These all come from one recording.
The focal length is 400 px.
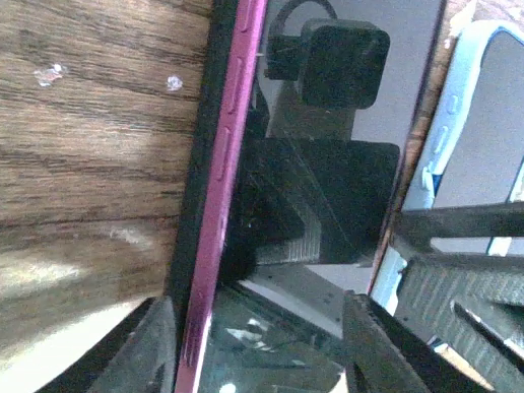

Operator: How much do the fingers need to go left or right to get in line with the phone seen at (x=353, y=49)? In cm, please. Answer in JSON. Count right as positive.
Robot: {"right_cm": 2.5}
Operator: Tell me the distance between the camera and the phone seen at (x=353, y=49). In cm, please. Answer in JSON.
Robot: {"result_cm": 10.3}
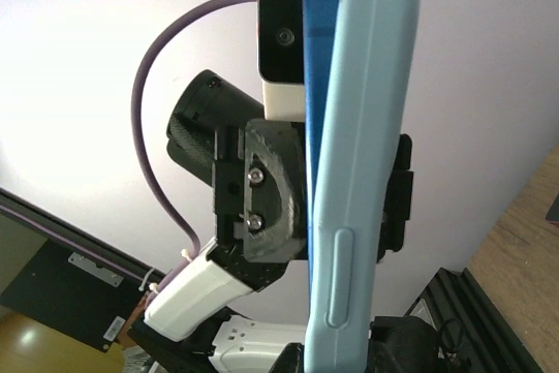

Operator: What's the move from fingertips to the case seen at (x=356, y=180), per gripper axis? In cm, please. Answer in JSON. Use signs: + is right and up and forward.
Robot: {"right_cm": 0.3, "up_cm": 5.0, "forward_cm": -0.9}
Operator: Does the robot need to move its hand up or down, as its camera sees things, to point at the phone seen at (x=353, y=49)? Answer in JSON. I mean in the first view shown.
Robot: {"result": "up"}
